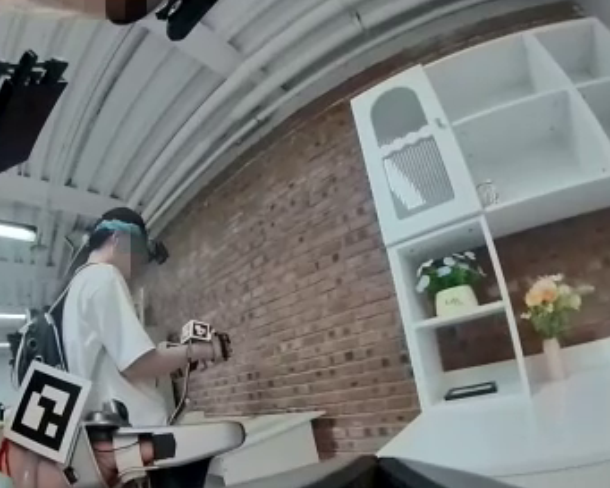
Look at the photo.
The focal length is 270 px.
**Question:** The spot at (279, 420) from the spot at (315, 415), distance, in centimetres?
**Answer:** Somewhere around 16.5 centimetres.

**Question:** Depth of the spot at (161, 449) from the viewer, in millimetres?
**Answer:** Its depth is about 170 millimetres.

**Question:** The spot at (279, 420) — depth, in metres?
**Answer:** It's roughly 1.054 metres from the lens.

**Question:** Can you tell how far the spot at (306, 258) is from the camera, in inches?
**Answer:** Close to 55.5 inches.

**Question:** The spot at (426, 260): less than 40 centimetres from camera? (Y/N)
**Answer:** N

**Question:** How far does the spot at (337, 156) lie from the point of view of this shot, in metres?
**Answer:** I'd estimate 1.476 metres.

